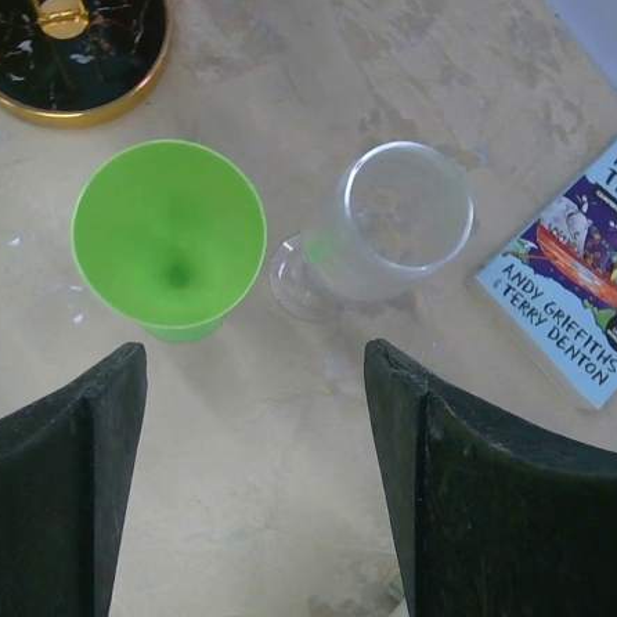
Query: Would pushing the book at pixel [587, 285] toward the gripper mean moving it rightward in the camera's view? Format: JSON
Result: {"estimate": "no"}
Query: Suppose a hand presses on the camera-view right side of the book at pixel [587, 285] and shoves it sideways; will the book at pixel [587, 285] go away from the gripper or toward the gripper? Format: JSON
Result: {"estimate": "toward the gripper"}
